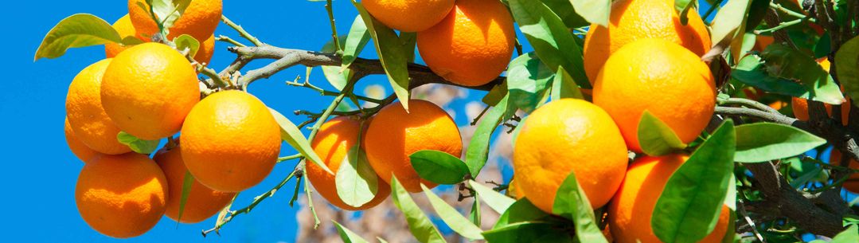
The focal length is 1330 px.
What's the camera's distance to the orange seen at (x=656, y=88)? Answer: Around 0.841 m
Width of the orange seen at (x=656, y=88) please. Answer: Around 0.072 m
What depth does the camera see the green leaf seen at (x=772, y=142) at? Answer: Around 0.827 m
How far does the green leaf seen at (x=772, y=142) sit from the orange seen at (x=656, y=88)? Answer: Around 0.078 m
